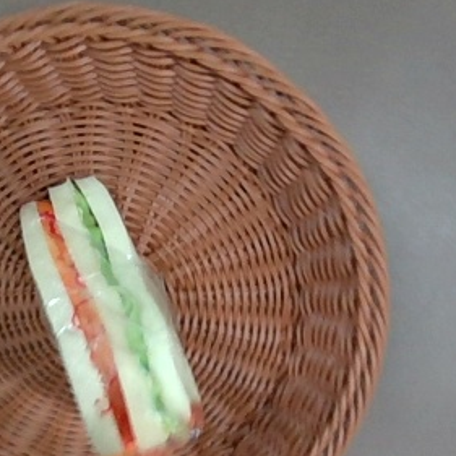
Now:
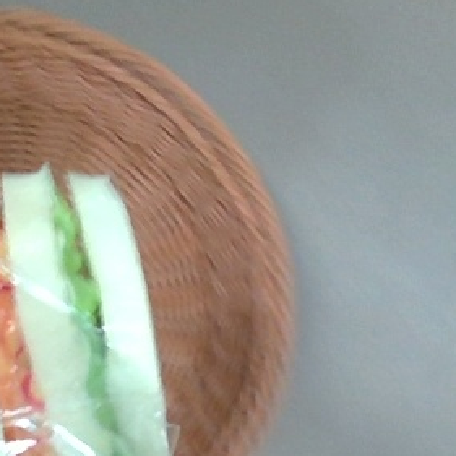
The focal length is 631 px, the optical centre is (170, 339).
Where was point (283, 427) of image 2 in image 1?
[386, 385]
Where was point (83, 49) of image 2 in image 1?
[135, 31]
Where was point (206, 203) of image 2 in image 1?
[278, 166]
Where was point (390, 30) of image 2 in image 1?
out of view
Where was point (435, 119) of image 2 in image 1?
out of view
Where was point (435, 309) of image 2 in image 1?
out of view
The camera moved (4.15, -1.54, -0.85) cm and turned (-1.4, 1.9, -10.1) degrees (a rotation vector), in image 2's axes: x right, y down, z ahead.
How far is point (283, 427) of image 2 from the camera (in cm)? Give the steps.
In image 1: (386, 385)
Lens distortion: small
Without the rotation = (386, 385) rotated by (1.4, -1.9, 10.1) degrees = (353, 404)
Disparity in x = 353 - 283 = 70 px
Pixels from centre = 353 - 170 = 183 px
Depth = (focal length * move right - pixels from centre * move ahead) / disparity = (631 * 4.15 - 183 * (-0.85)) / 70 = (2618.65 - (-155.55)) / 70 = 2774.2 / 70 = 39.6 cm
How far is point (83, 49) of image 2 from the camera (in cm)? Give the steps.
In image 1: (135, 31)
Lens distortion: small
Without the rotation = (135, 31) rotated by (1.4, -1.9, 10.1) degrees = (170, 8)
Disparity in x = 170 - 83 = 87 px
Pixels from centre = 170 - 170 = 0 px
Depth = (focal length * move right - pixels from centre * move ahead) / disparity = (631 * 4.15 - 0 * (-0.85)) / 87 = (2618.65 - 0) / 87 = 2618.65 / 87 = 30.1 cm
